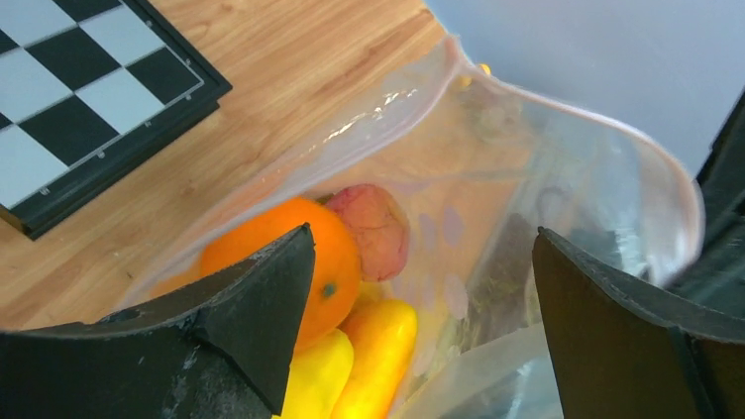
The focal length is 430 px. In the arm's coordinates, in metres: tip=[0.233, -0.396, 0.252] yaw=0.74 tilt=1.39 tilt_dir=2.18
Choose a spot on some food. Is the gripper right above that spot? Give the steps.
Food: at (376, 339)
Where the gripper would land: (233, 317)
Gap right in the image ~ 0.063 m
Gap up in the image ~ -0.018 m
Image right, in the arm's axes = (cos(yaw), sin(yaw)) = (cos(0.74), sin(0.74)) = (0.738, 0.674)
Image up, in the arm's axes = (-sin(yaw), cos(yaw)) = (-0.674, 0.738)
Move = gap right * image right + gap up * image up = 0.063 * (0.738, 0.674) + (-0.018) * (-0.674, 0.738) = (0.059, 0.029) m
New position = tip + move = (0.233, -0.396) + (0.059, 0.029) = (0.292, -0.367) m
Distance to move = sqrt(0.059**2 + 0.029**2) = 0.066 m
Lined up (within 0.02 m)? 0.066 >= 0.02, so no
